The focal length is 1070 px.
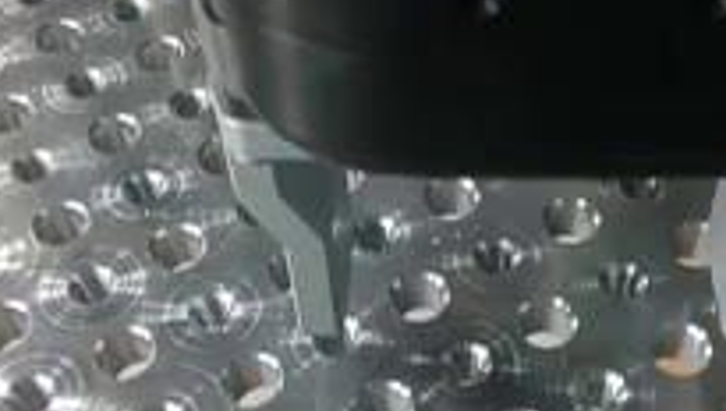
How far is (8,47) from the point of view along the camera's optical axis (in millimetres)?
208

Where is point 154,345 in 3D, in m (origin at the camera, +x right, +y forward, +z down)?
(-0.032, 0.166, 0.021)

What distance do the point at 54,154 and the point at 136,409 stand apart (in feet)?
0.177

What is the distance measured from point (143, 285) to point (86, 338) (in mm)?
12

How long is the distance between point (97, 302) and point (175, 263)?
13mm

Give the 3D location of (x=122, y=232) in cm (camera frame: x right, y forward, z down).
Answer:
(-3.9, 18.0, 0.4)

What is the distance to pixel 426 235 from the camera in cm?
17.4

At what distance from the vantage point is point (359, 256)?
17.2cm

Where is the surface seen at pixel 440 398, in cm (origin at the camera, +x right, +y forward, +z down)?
(1.1, 15.6, 2.8)

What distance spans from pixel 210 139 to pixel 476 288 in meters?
0.056

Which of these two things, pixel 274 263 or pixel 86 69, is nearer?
pixel 274 263

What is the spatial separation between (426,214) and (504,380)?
0.033 m

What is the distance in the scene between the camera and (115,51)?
0.675 feet

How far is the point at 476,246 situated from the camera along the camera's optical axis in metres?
0.171

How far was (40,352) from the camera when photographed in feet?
0.548

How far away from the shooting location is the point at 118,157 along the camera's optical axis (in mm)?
189

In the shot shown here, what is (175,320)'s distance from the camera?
168mm

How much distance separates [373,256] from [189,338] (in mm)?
31

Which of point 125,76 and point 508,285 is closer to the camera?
point 508,285

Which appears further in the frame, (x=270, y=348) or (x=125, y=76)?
(x=125, y=76)

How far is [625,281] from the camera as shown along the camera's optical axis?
0.165 m
